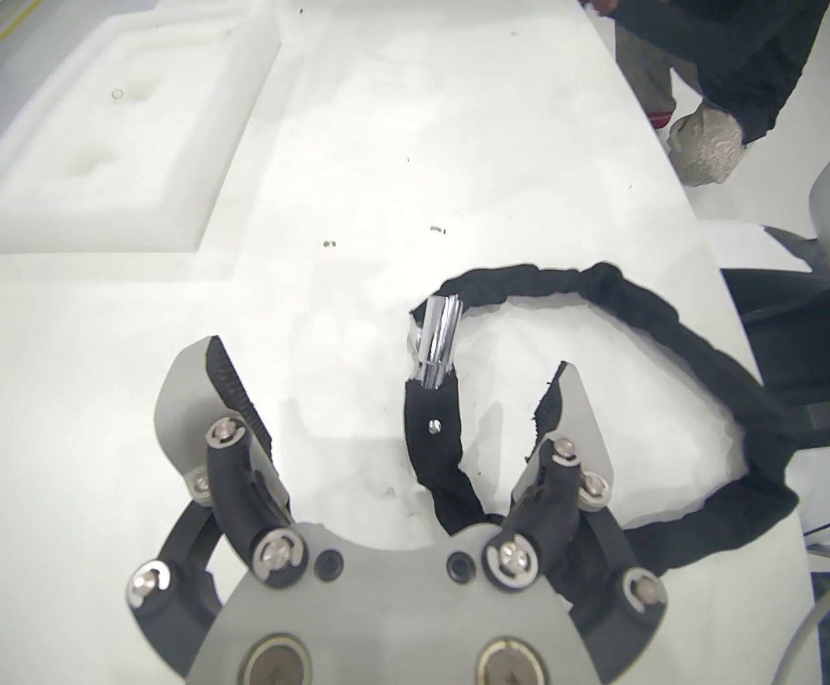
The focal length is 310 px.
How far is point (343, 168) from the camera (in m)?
0.25
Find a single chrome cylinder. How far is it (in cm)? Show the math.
Location: (437, 341)
Edges: (429, 388), (446, 297)
Size in pixels = √((446 − 429)² + (388 − 297)²) = 93 px
Real size ≈ 4.6 cm
Distance = focal length × real size ÷ size in pixels = 310 × 4.6 ÷ 93 = 15.3 cm
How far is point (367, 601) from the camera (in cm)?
5.3
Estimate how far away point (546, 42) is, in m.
0.32
